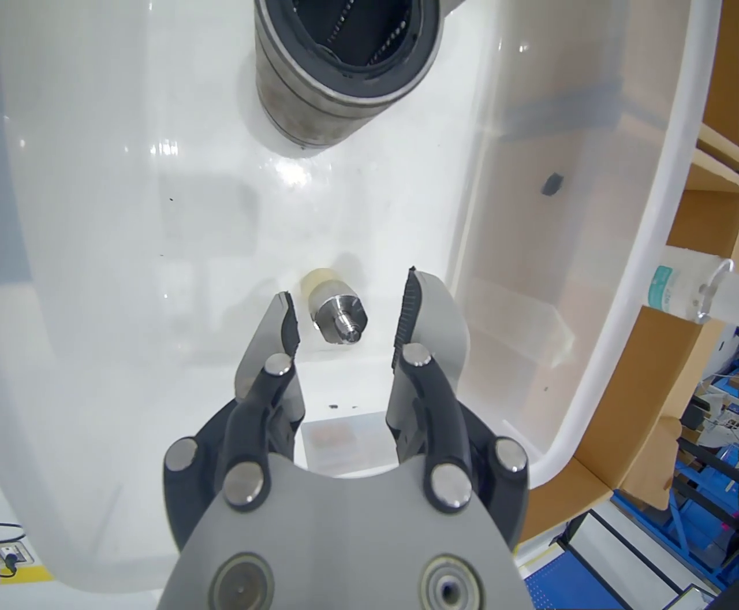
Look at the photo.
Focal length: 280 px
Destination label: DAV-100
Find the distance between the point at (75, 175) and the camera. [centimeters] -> About 11.0 centimetres from the camera.
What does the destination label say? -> The destination label says DAV-100.
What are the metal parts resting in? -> A white plastic bin
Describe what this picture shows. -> A two-fingered gripper reaches over a small metal part with a threaded end, with a larger hollow metal cylinder lying farther away.
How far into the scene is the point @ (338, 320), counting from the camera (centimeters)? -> Maybe 12.2 centimetres.
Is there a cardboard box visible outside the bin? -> Yes, brown cardboard can be seen on the right side beyond the bin.
